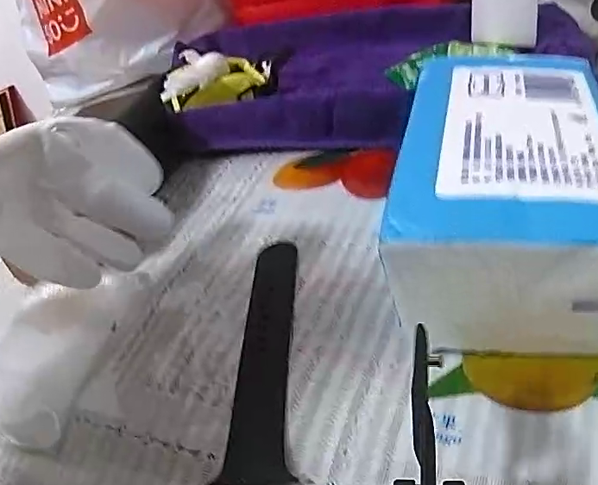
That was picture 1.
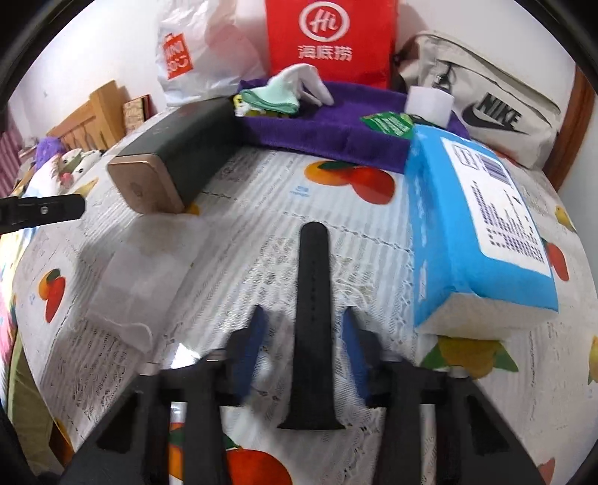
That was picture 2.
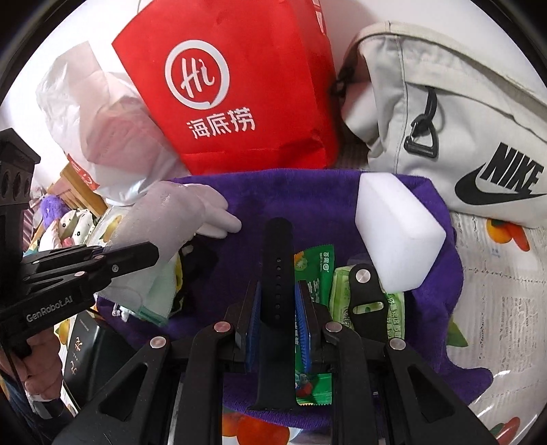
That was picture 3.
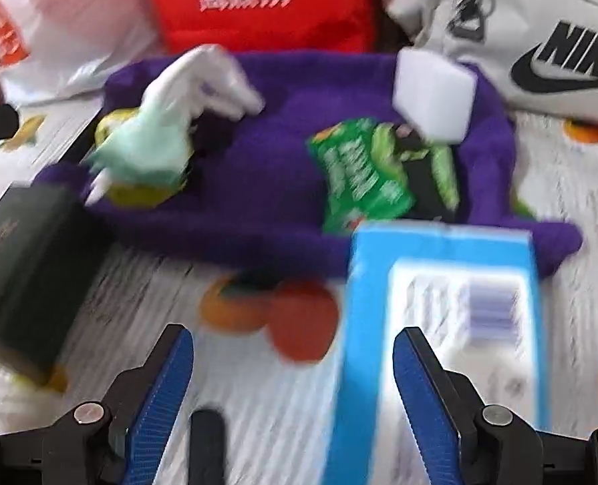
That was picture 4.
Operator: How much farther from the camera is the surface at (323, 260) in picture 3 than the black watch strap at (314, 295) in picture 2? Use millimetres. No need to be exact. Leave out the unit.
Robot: 28
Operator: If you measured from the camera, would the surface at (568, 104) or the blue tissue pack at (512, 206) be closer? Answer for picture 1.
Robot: blue tissue pack at (512, 206)
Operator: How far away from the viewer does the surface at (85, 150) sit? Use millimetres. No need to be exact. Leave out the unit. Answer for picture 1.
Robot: 212
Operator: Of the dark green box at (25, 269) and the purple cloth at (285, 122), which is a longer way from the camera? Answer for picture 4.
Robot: purple cloth
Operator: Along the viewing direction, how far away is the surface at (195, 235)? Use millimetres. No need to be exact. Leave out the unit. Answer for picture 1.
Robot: 297
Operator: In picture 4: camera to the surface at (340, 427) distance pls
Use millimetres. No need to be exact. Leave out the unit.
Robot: 141
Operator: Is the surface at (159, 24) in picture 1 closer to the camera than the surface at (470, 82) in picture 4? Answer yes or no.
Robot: no
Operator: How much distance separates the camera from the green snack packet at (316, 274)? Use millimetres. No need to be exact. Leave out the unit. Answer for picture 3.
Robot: 155
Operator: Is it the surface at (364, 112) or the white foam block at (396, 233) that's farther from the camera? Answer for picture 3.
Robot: surface at (364, 112)
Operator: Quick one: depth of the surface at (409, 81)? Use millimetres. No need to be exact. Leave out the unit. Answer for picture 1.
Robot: 348
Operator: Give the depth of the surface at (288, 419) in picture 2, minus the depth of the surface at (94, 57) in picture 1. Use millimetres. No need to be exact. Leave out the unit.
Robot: -454
